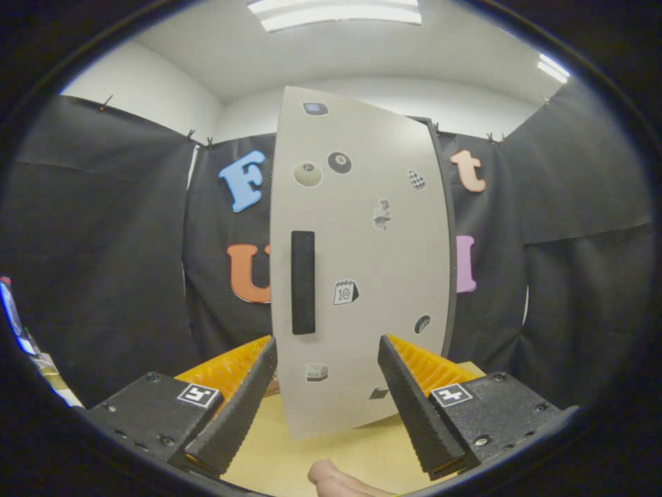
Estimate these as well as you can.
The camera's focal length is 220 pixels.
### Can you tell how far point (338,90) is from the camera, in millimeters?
It's 1297 millimeters away.

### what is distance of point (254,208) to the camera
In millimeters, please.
That's 984 millimeters.

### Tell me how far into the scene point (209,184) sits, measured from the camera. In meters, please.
1.03 meters or so.

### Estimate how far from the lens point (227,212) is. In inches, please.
That's 39 inches.

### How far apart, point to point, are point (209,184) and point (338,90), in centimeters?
Roughly 127 centimeters in a straight line.

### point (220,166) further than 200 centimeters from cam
no

